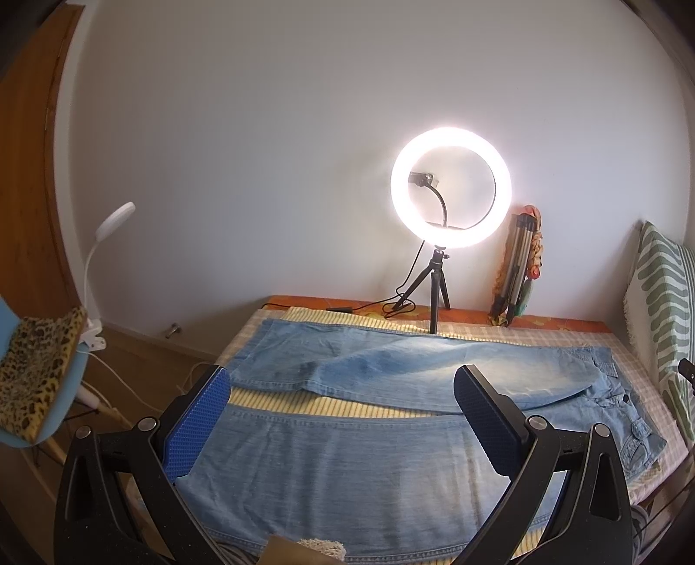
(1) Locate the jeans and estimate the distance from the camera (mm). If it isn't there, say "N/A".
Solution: <348, 470>, 303 mm
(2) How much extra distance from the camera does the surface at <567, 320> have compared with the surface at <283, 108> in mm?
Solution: 114
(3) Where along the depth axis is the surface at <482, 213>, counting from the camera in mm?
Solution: 587
